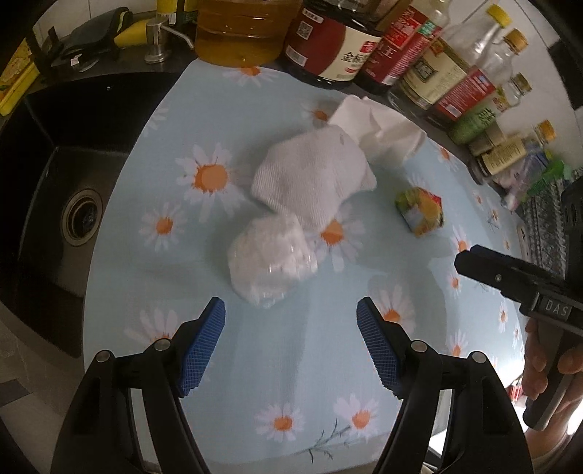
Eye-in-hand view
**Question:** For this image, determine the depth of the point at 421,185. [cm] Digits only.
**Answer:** 23.5

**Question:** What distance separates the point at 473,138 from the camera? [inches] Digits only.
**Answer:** 10.9

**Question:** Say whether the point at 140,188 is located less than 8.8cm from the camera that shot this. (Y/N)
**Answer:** N

